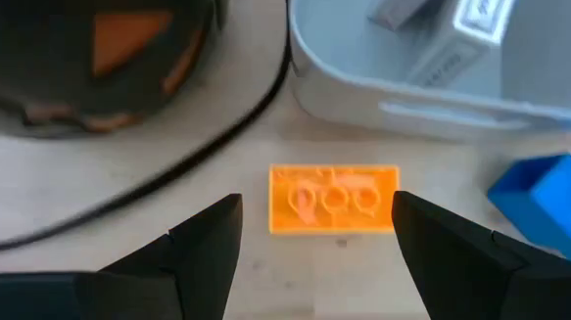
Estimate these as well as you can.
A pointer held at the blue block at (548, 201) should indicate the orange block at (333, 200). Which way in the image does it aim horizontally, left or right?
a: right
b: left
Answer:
b
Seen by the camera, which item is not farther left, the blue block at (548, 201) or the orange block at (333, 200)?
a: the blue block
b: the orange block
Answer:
a
